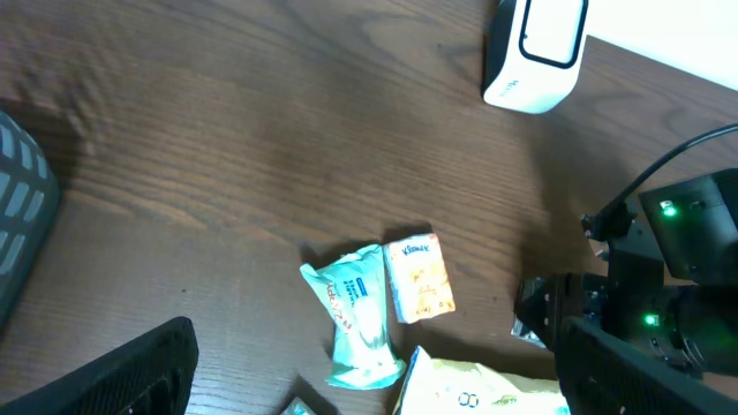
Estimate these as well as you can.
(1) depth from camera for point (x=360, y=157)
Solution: 378 millimetres.
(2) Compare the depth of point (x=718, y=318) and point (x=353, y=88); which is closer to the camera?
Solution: Point (x=718, y=318).
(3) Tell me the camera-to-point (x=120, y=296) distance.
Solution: 300 millimetres.
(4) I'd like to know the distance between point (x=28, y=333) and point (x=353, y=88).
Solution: 344 millimetres.
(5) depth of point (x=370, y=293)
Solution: 319 millimetres.
